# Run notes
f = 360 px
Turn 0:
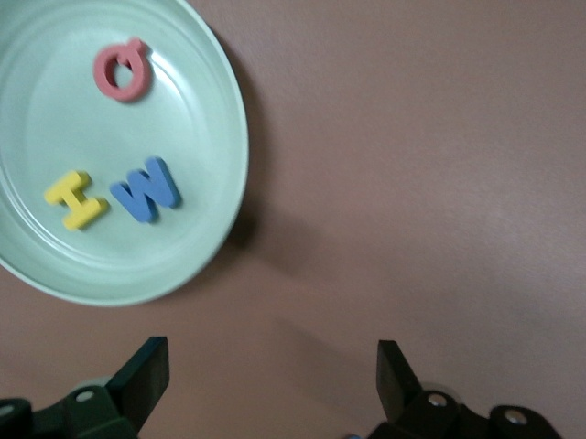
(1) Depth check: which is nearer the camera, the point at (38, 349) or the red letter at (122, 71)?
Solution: red letter at (122, 71)
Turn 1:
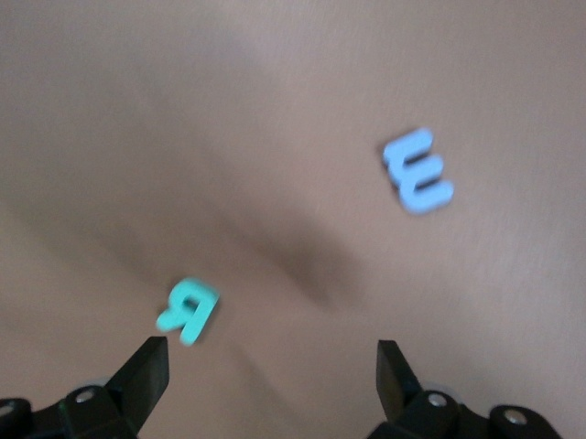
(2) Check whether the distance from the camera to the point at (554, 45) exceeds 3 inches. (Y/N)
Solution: Y
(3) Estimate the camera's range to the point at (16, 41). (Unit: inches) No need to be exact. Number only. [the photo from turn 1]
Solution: 8
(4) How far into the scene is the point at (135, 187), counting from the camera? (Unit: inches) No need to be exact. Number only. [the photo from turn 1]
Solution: 8
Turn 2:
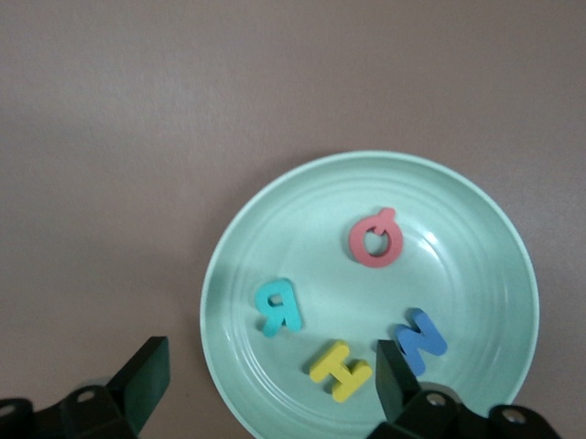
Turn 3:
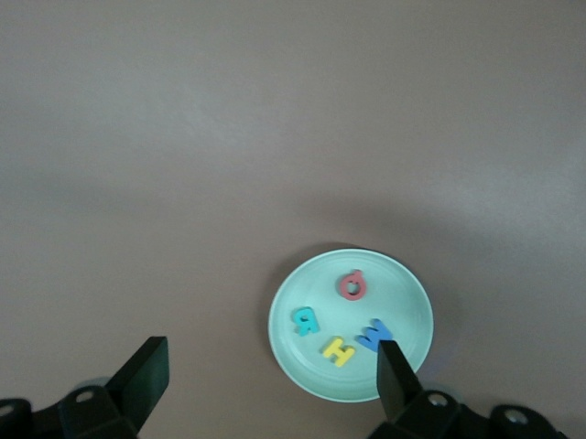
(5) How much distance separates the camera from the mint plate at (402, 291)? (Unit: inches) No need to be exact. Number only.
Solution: 17
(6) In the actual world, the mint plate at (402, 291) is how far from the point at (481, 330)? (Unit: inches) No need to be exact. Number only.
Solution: 5
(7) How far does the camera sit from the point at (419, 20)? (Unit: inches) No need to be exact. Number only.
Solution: 16
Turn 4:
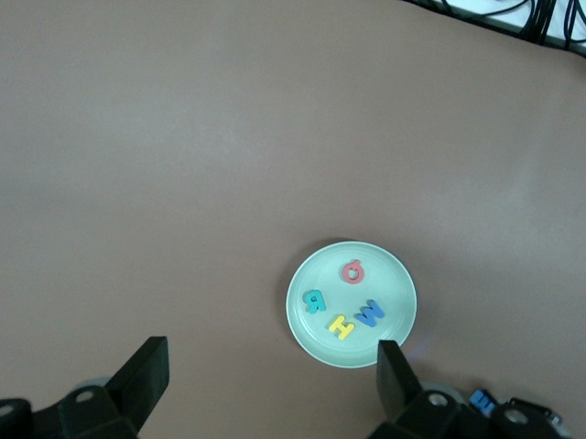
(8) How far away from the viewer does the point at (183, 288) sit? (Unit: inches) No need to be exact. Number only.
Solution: 22
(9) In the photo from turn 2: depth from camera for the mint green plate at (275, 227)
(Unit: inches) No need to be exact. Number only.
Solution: 9
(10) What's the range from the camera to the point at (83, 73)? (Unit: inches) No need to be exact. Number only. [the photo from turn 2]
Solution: 9
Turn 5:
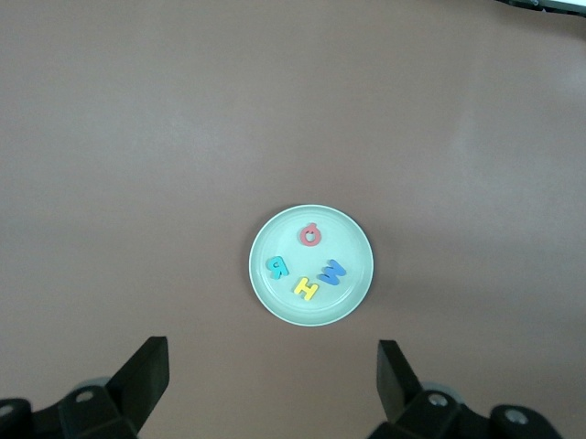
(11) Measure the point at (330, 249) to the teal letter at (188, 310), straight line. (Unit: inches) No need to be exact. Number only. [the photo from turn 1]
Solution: 3
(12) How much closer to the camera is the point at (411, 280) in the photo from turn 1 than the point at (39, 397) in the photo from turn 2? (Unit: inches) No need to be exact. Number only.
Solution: 2
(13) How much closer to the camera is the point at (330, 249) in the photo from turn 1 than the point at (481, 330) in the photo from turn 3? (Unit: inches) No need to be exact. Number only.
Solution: 10
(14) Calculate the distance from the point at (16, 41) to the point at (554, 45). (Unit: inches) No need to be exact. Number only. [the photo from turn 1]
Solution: 11
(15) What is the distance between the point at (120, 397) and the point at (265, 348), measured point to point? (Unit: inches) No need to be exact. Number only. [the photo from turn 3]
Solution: 15
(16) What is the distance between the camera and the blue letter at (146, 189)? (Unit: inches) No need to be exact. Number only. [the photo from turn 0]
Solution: 9
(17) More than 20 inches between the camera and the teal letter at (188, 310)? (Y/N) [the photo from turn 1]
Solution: N
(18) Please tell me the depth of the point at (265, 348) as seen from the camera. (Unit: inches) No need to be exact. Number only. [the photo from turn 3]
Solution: 18
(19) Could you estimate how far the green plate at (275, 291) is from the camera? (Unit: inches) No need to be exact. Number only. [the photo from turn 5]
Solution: 23
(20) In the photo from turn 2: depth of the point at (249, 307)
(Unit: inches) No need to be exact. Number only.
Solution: 9
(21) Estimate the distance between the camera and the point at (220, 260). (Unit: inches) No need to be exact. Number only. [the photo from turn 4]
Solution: 22
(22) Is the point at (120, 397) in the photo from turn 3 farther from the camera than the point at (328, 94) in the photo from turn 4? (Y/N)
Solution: N
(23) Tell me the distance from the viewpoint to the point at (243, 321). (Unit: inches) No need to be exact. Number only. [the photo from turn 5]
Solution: 24
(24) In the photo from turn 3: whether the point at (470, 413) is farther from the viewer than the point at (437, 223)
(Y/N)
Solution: N
